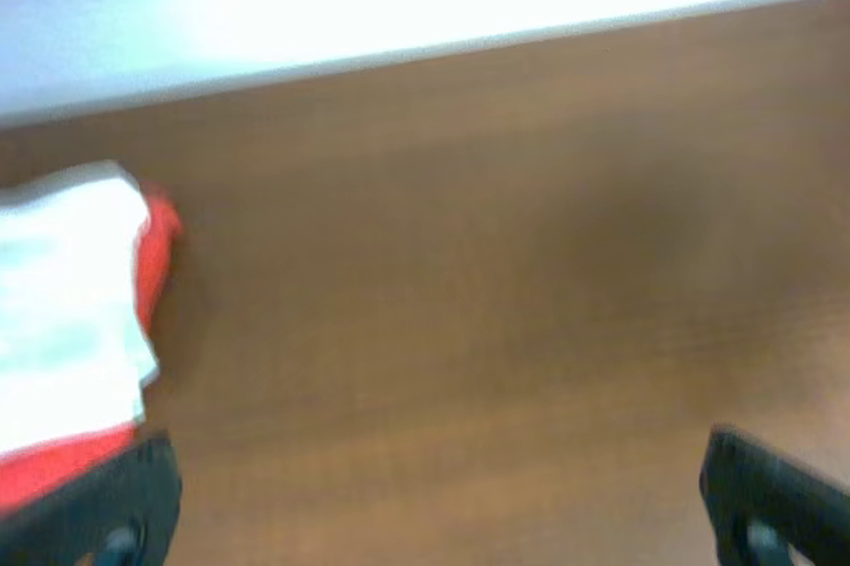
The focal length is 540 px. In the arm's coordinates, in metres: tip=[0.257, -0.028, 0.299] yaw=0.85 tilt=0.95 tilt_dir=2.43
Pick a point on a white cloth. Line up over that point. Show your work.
White cloth: pixel (32, 351)
Where the gripper would land: (451, 530)
Error right in the picture ≈ -0.273 m
Error up in the picture ≈ 0.099 m
Picture right, in the arm's axes = (cos(yaw), sin(yaw)) = (cos(0.85), sin(0.85)) = (0.660, 0.751)
Picture up, in the arm's axes = (-sin(yaw), cos(yaw)) = (-0.751, 0.660)
Move = error right × picture right + error up × picture up = -0.273 × (0.660, 0.751) + 0.099 × (-0.751, 0.660) = (-0.255, -0.140) m
New position = tip + move = (0.257, -0.028) + (-0.255, -0.140) = (0.002, -0.168) m
Length of the move = √((-0.255)² + (-0.140)²) = 0.291 m
Lined up to begin with (within 0.02 m)? 0.291 ≥ 0.02, so no
